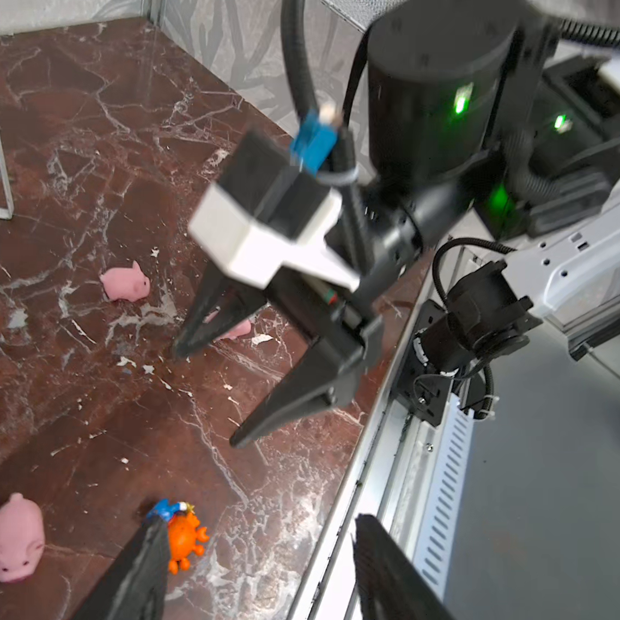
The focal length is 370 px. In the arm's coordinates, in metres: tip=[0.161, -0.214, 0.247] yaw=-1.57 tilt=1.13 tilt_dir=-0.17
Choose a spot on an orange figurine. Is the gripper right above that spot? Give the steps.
Orange figurine: at (185, 532)
Going straight down, the gripper lands at: (147, 587)
Error right in the image ≈ 0.021 m
Error up in the image ≈ 0.033 m
Image right, in the arm's axes = (cos(yaw), sin(yaw)) = (cos(-1.57), sin(-1.57)) = (0.001, -1.000)
Image up, in the arm's axes = (-sin(yaw), cos(yaw)) = (1.000, 0.001)
Move = error right * image right + error up * image up = 0.021 * (0.001, -1.000) + 0.033 * (1.000, 0.001) = (0.033, -0.021) m
Target = tip + move = (0.161, -0.214) + (0.033, -0.021) = (0.194, -0.235) m
Distance to move = sqrt(0.033^2 + (-0.021)^2) = 0.039 m
Lined up (within 0.02 m)? 0.039 >= 0.02, so no
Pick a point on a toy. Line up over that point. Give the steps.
Toy: at (18, 532)
Going straight down, the gripper lands at: (147, 587)
Error right in the image ≈ -0.092 m
Error up in the image ≈ 0.027 m
Image right, in the arm's axes = (cos(yaw), sin(yaw)) = (cos(-1.57), sin(-1.57)) = (0.001, -1.000)
Image up, in the arm's axes = (-sin(yaw), cos(yaw)) = (1.000, 0.001)
Move = error right * image right + error up * image up = -0.092 * (0.001, -1.000) + 0.027 * (1.000, 0.001) = (0.027, 0.092) m
Target = tip + move = (0.161, -0.214) + (0.027, 0.092) = (0.188, -0.122) m
Distance to move = sqrt(0.027^2 + 0.092^2) = 0.096 m
Lined up already (within 0.02 m)? 0.096 >= 0.02, so no
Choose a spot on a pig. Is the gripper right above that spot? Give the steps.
Pig: at (127, 284)
Going straight down, the gripper lands at: (147, 587)
Error right in the image ≈ -0.065 m
Error up in the image ≈ 0.241 m
Image right, in the arm's axes = (cos(yaw), sin(yaw)) = (cos(-1.57), sin(-1.57)) = (0.001, -1.000)
Image up, in the arm's axes = (-sin(yaw), cos(yaw)) = (1.000, 0.001)
Move = error right * image right + error up * image up = -0.065 * (0.001, -1.000) + 0.241 * (1.000, 0.001) = (0.241, 0.065) m
Target = tip + move = (0.161, -0.214) + (0.241, 0.065) = (0.402, -0.149) m
Distance to move = sqrt(0.241^2 + 0.065^2) = 0.250 m
Lined up (within 0.02 m)? 0.250 >= 0.02, so no
